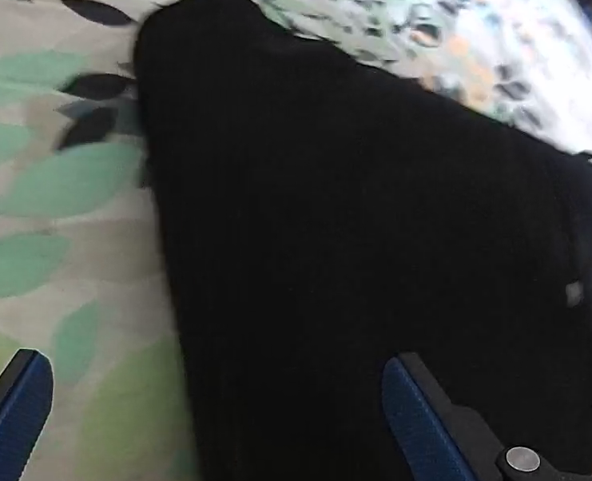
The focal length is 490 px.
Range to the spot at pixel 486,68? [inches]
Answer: 16.9
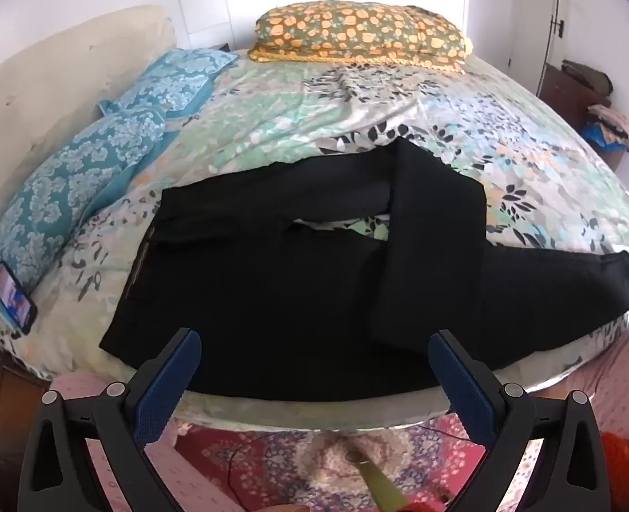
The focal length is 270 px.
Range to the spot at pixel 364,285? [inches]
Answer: 12.9
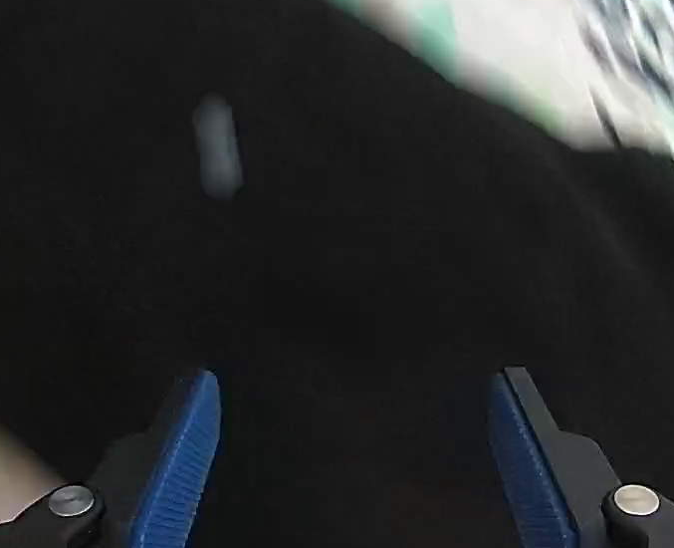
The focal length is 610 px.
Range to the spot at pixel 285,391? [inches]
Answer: 7.4
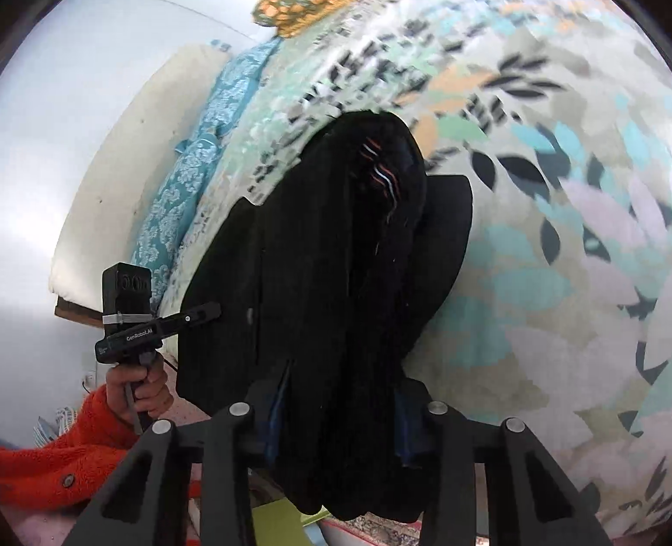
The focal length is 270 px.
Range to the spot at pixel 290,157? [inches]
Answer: 15.0
